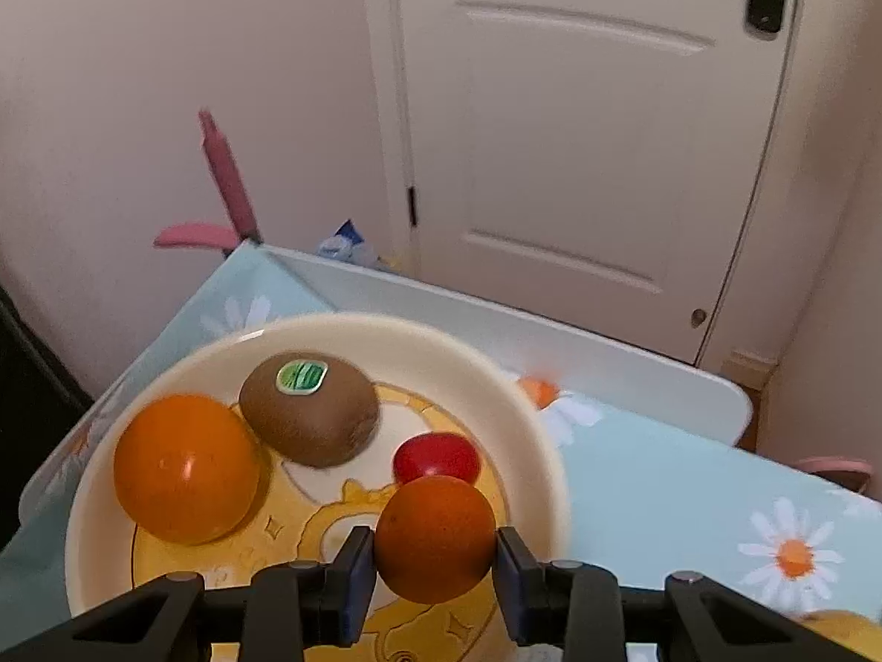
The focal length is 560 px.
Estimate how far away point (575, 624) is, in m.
0.08
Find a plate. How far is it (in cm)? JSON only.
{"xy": [432, 382], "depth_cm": 25.0}
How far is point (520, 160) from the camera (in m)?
1.08
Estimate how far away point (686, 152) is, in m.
0.89
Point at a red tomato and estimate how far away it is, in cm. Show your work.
Pixel: (436, 452)
Opposite edges: (393, 458), (479, 457)
Apparent span = sqrt((479 - 393)^2 + (458 - 457)^2) = 86 px
Real span: about 3.4 cm
Distance = focal length * real span / apparent span = 560 * 3.4 / 86 = 22.1 cm
